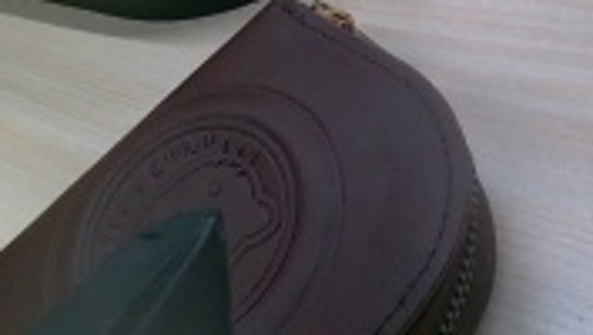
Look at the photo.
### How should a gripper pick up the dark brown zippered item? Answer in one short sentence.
Grip it gently across its thickness, keeping clear of the zipper pull.

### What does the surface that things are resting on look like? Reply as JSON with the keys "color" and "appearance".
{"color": "pale beige", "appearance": "light wood grain"}

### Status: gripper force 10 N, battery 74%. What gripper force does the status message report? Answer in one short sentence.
The reported gripper force is 10 N.

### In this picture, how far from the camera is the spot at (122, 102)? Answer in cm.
22.5 centimeters

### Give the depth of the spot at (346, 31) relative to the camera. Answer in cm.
15.2 centimeters

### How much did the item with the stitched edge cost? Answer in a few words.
Can't tell from the photo.

